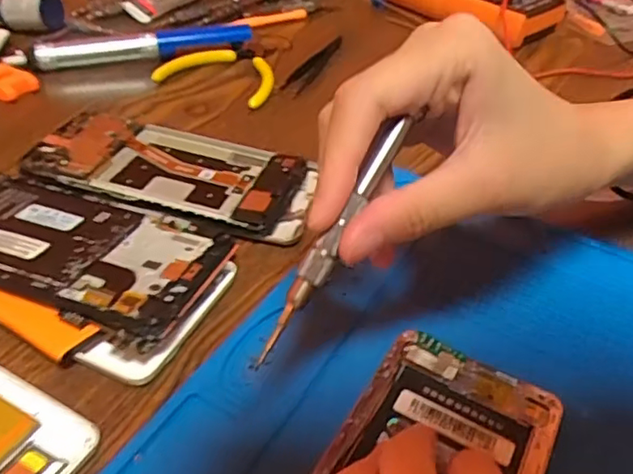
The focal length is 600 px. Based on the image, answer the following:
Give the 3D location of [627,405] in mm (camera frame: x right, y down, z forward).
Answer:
(128, 70, 246)

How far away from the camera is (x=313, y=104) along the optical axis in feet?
1.40

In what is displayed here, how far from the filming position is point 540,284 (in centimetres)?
29.8

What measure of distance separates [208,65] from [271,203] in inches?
7.70

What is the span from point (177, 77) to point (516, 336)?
302mm

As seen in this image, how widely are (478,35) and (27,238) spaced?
8.51 inches

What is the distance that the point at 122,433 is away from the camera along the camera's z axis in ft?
0.73

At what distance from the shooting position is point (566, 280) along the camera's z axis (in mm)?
303

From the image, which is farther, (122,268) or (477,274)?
(477,274)

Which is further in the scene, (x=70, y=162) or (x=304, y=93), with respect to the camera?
(x=304, y=93)

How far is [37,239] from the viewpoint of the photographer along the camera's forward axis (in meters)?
0.28

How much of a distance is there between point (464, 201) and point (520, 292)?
0.11 m

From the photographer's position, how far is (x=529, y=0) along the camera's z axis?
0.54 meters

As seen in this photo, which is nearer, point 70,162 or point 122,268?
point 122,268

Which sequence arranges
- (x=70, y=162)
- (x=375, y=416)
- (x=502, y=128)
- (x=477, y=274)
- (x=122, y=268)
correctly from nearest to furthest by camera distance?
(x=502, y=128) → (x=375, y=416) → (x=122, y=268) → (x=477, y=274) → (x=70, y=162)

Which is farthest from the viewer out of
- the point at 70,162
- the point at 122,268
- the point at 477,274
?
the point at 70,162

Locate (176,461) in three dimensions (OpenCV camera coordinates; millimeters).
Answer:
(-50, 80, 213)

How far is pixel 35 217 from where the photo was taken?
294mm

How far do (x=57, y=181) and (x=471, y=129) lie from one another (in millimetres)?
227

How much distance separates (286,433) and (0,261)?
5.79 inches

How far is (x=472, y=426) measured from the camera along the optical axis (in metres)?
0.23

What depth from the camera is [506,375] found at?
249 mm

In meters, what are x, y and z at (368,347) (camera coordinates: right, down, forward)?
(0.023, 0.048, 0.259)
